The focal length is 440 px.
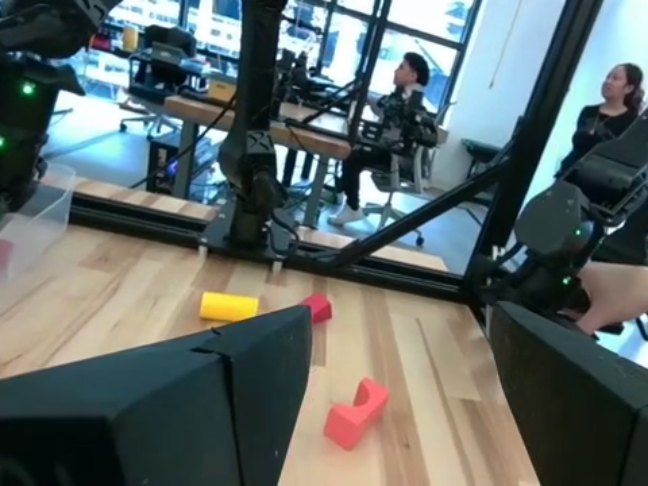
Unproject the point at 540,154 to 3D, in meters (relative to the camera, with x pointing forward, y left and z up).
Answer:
(0.596, -0.308, 0.126)

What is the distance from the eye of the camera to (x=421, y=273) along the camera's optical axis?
71.9cm

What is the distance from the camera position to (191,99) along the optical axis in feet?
6.344

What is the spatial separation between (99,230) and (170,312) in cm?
22.2

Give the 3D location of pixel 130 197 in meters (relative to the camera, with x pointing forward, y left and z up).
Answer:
(0.756, 0.320, 0.075)

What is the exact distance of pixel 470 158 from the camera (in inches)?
187.49

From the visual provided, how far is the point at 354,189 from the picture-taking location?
3.468 meters

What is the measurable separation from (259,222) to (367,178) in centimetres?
319.8

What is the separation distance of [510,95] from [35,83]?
15.724 feet

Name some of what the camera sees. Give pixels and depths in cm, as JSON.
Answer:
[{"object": "orange-red block", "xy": [357, 411], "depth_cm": 37.7}]

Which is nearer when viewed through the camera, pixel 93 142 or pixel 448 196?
pixel 448 196

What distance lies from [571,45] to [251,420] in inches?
25.59

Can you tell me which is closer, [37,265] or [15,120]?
[15,120]

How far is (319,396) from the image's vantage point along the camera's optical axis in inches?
16.78

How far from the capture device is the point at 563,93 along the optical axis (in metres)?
0.567

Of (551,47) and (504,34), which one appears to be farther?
(504,34)

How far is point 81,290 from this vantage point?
500 mm

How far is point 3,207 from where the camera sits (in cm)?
44.1
